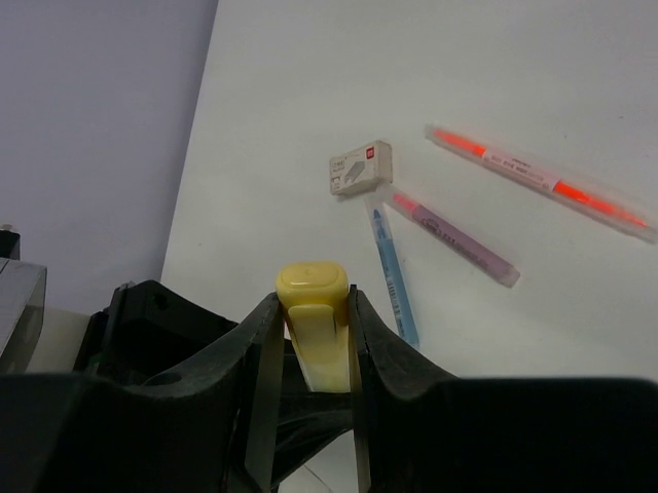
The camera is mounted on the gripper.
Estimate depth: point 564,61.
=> Roughly 0.22 m
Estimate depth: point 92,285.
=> Roughly 0.57 m
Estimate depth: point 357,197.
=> Roughly 0.33 m
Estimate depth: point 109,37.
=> Roughly 0.51 m
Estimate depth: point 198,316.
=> Roughly 0.18 m
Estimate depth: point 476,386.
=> Roughly 0.03 m
